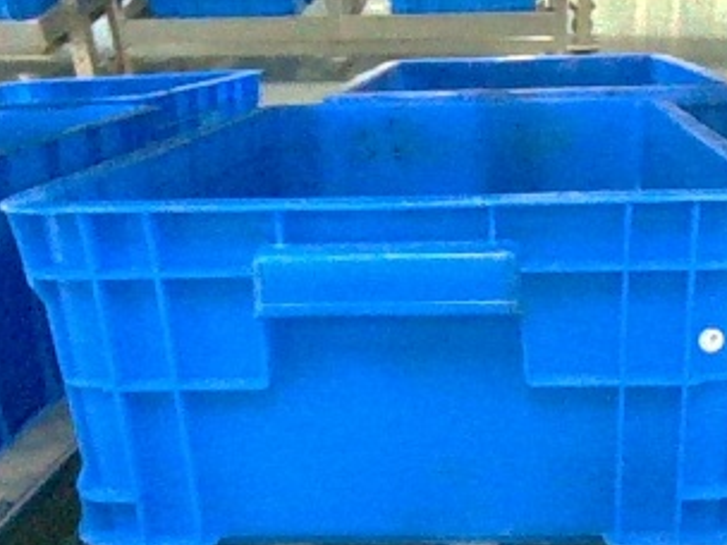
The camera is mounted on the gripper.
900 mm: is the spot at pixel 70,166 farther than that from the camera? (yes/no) no
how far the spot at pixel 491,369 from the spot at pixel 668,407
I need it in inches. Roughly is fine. approximately 3 in
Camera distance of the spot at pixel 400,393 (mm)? approximately 400 mm
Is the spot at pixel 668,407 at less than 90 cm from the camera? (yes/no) yes
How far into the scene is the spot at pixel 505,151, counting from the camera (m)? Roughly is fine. approximately 0.79 m
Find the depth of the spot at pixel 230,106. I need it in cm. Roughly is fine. approximately 110 cm
